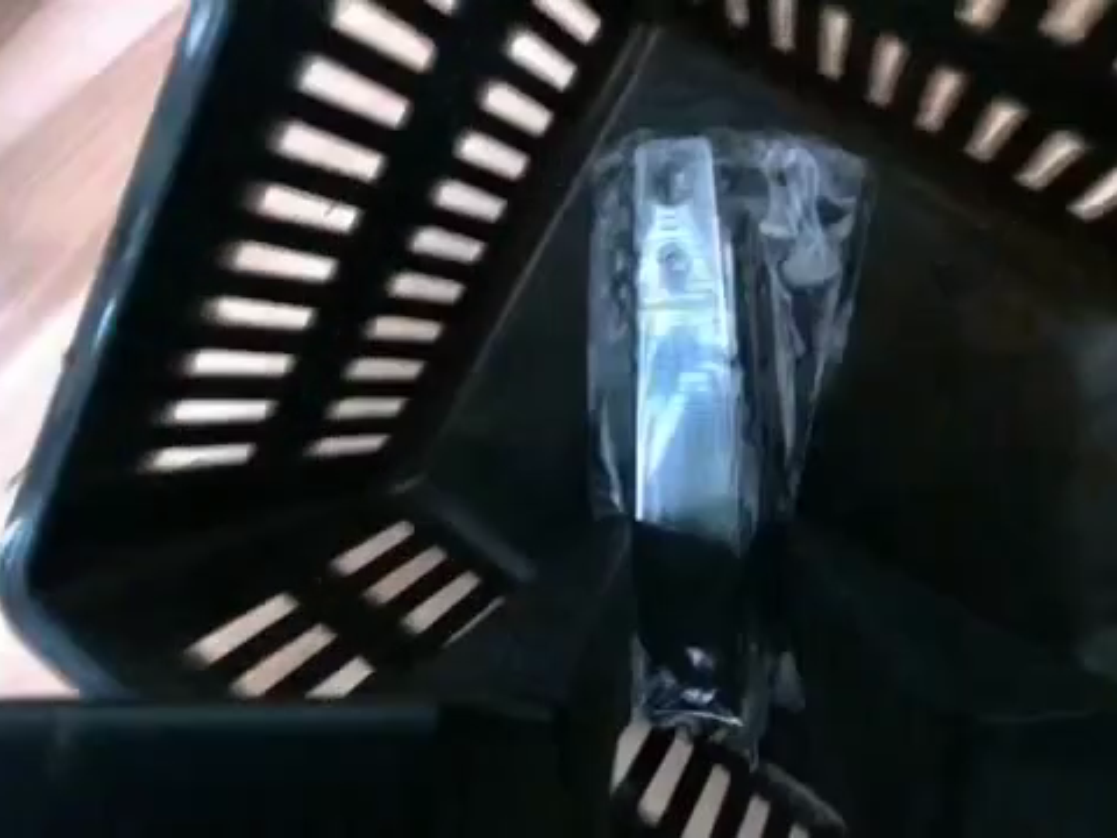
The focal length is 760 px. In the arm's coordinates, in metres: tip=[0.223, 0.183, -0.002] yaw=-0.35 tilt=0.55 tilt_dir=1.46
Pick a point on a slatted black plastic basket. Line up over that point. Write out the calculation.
Slatted black plastic basket: at (243, 350)
Spot straight below the gripper: (713, 557)
Gap right in the picture ≈ -0.054 m
Gap up in the picture ≈ 0.024 m
Picture right, in the arm's axes = (cos(yaw), sin(yaw)) = (cos(-0.35), sin(-0.35)) = (0.939, -0.343)
Picture up, in the arm's axes = (-sin(yaw), cos(yaw)) = (0.343, 0.939)
Move = gap right · picture right + gap up · picture up = -0.054 · (0.939, -0.343) + 0.024 · (0.343, 0.939) = (-0.042, 0.041) m
Goal = tip + move = (0.223, 0.183) + (-0.042, 0.041) = (0.181, 0.224) m
Distance to move = √((-0.042)² + 0.041²) = 0.059 m
Lined up before moving (within 0.02 m)? 0.059 ≥ 0.02, so no
